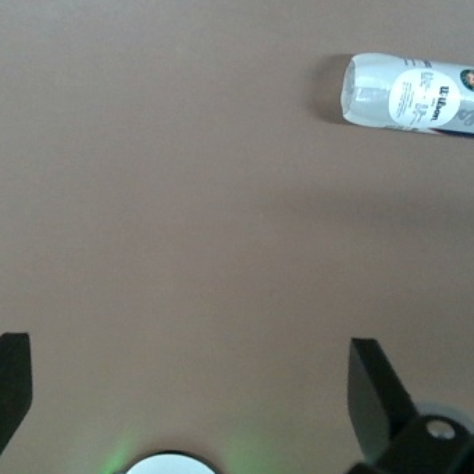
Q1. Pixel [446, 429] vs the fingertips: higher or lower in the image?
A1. Lower

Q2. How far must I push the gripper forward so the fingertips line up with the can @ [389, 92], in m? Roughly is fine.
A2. Around 0.37 metres

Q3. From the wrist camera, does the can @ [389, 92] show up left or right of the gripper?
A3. Right

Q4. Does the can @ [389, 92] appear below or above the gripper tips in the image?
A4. Above

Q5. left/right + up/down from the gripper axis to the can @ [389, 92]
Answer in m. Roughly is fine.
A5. Right: 0.17 metres; up: 0.10 metres

